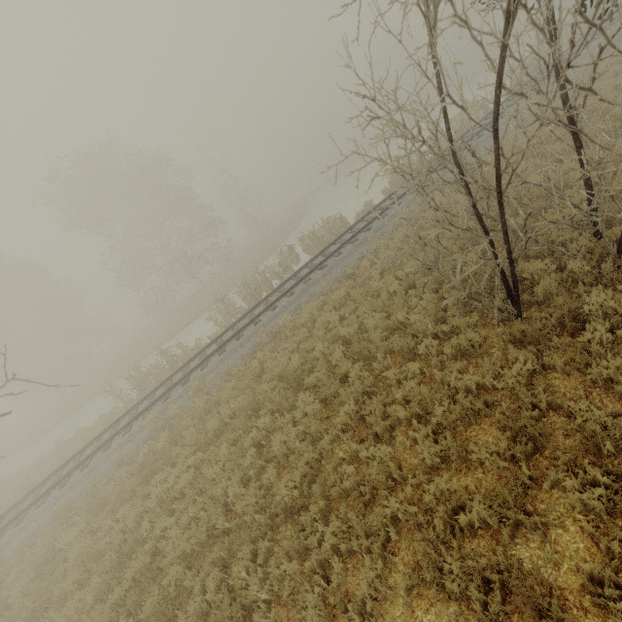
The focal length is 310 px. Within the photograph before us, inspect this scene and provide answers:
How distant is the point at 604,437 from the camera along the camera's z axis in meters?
3.77

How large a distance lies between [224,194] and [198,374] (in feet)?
89.8

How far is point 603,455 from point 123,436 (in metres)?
14.7

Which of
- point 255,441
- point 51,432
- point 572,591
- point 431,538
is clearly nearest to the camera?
point 572,591

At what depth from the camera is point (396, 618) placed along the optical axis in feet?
12.8

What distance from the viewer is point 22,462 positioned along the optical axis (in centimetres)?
2397

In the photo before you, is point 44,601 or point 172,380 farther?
point 172,380

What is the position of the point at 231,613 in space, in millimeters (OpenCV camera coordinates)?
(-1191, 4552, 4676)

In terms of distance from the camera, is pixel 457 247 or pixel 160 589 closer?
pixel 160 589

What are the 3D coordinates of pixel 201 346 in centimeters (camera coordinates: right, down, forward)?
(-594, 193, 1691)

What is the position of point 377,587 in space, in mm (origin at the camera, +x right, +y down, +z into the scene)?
(902, 3747, 4215)

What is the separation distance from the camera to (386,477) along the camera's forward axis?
5191mm

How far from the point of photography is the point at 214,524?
21.6 feet

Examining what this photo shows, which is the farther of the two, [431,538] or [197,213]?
[197,213]

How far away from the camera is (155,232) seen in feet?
110

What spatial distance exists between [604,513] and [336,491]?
3568mm

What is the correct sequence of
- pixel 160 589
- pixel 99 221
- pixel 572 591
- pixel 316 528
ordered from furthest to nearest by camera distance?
1. pixel 99 221
2. pixel 160 589
3. pixel 316 528
4. pixel 572 591

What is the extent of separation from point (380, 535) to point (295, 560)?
1553mm

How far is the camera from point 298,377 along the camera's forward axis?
898 cm

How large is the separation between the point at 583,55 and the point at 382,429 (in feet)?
77.1

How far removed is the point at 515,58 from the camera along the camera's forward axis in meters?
4.77

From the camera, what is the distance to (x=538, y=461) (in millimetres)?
4297
